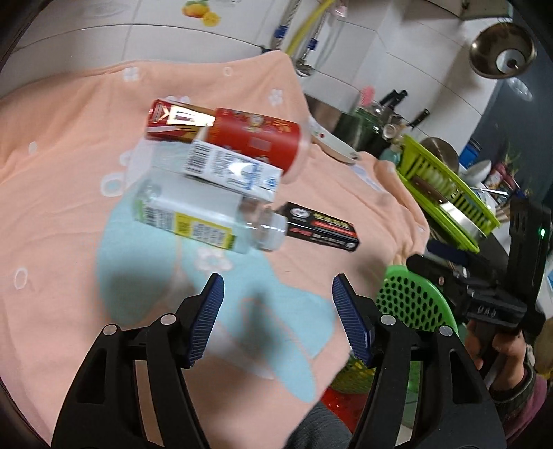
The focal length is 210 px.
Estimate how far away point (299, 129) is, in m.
0.24
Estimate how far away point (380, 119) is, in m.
0.63
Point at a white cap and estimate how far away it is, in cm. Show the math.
Location: (275, 232)
Opposite edges: (268, 250), (281, 215)
Size in the image = sqrt((281 - 268)**2 + (250 - 215)**2) = 37 px
True size ~ 3.9 cm
Distance from the camera = focal length * true size / size in the image = 210 * 3.9 / 37 = 22.1 cm
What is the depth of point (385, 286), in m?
0.40
